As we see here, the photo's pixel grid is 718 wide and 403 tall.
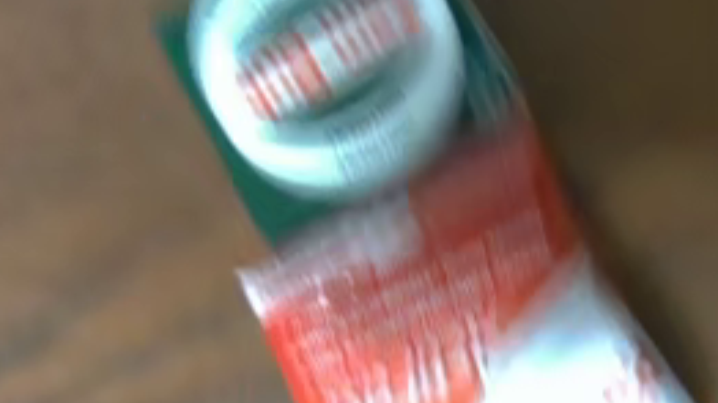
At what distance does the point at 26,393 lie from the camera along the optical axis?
9.04 inches

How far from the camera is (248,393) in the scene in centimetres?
21.5

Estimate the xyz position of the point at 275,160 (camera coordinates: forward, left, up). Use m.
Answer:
(0.194, 0.017, 0.008)

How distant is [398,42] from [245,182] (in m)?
0.045

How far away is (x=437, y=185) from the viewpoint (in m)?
0.179

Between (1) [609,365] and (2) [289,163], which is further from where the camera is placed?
(2) [289,163]

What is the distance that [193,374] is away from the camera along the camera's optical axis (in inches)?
8.64

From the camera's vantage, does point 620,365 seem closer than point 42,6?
Yes

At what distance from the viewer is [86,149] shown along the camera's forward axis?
0.235m

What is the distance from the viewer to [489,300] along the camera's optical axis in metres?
0.168

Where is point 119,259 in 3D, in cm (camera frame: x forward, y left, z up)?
(22.9, 5.8, -1.5)

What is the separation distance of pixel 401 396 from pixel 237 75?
0.078m

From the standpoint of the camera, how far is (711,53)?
0.654ft

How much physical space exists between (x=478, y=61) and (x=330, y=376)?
2.83 inches

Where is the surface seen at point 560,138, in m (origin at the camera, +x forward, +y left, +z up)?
(0.205, -0.047, 0.015)

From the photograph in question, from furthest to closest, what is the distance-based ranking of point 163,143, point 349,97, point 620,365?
point 163,143 → point 349,97 → point 620,365

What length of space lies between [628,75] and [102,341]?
0.467 feet

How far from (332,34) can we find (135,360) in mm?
93

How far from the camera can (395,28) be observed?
0.627ft

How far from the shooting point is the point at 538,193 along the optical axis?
17.5 centimetres

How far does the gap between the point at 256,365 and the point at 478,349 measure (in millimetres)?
69

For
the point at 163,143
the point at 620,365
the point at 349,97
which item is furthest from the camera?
the point at 163,143

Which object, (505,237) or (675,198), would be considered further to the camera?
(675,198)
